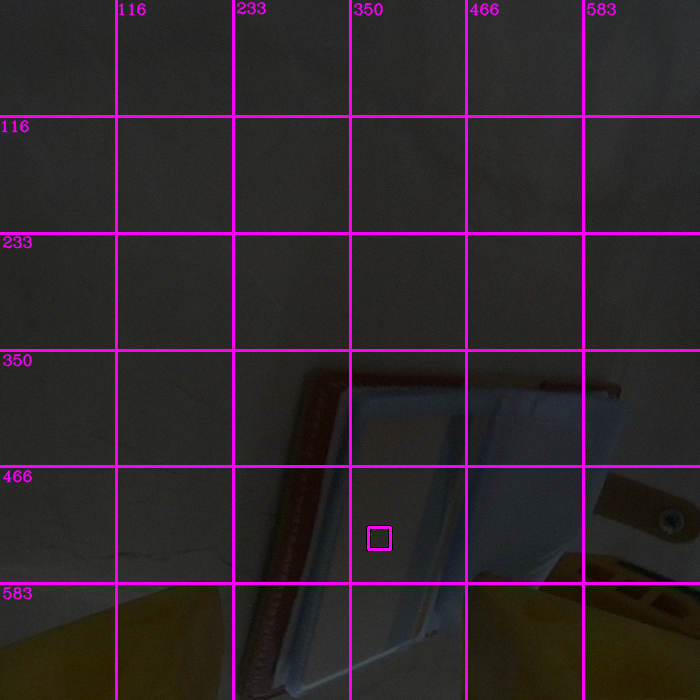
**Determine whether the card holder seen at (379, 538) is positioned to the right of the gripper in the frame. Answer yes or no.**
yes

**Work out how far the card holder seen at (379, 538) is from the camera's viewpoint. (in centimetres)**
18.8 centimeters

